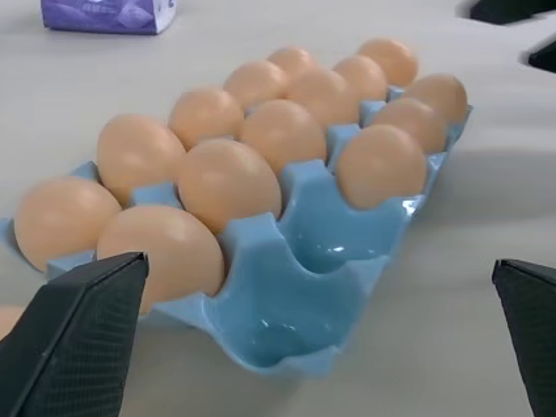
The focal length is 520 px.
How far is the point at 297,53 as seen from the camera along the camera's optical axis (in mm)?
325

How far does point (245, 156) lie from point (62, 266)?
0.081 m

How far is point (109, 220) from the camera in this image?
0.197 metres

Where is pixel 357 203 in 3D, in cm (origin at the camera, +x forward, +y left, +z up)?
(22.7, -3.5, 0.2)

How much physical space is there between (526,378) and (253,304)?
108 mm

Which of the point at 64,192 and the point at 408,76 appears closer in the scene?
the point at 64,192

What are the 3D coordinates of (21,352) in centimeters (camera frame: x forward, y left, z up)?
(6.4, 3.2, -1.8)

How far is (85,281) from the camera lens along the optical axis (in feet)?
0.258

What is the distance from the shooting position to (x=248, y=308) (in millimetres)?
180

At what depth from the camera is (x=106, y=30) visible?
1.775ft

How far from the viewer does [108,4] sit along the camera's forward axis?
20.52 inches

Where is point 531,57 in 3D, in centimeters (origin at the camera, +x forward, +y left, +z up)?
(27.6, -13.4, 8.0)

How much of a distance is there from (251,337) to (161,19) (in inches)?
17.88

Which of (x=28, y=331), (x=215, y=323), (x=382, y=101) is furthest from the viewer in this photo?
(x=382, y=101)

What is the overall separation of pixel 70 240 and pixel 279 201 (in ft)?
0.270

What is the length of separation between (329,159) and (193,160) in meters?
0.069

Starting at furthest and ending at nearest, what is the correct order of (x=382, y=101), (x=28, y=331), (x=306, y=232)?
(x=382, y=101) → (x=306, y=232) → (x=28, y=331)

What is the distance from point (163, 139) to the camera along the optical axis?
23.1 centimetres

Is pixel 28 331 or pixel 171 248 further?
pixel 171 248

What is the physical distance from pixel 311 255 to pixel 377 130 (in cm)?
6.7

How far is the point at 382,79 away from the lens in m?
0.322

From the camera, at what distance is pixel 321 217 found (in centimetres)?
22.1

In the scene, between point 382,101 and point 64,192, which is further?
point 382,101
